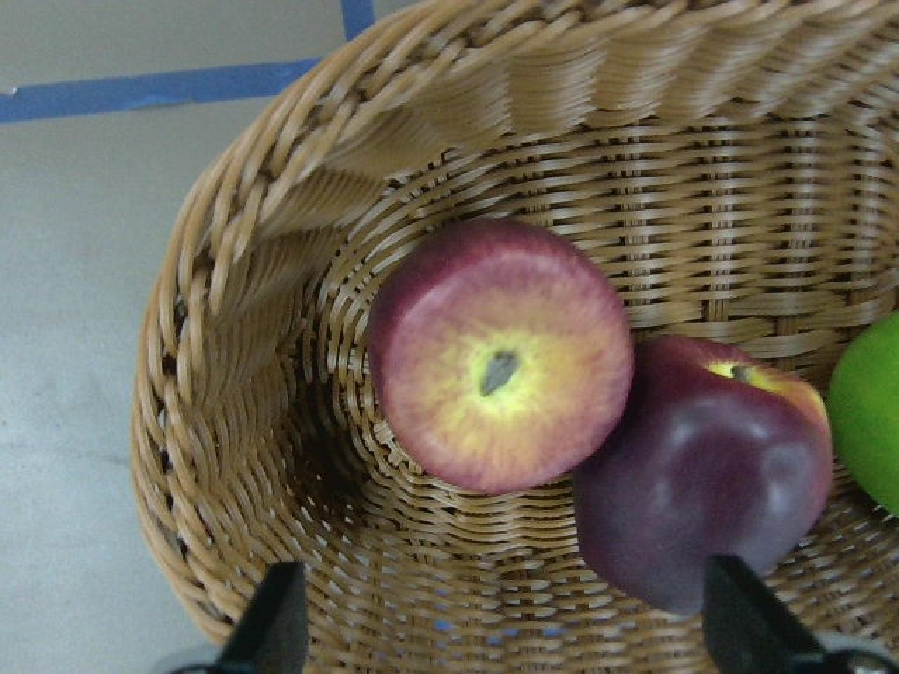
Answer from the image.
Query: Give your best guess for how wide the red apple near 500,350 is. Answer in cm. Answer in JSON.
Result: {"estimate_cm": 7.3}
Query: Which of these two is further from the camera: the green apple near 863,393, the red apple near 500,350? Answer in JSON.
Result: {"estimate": "green apple"}
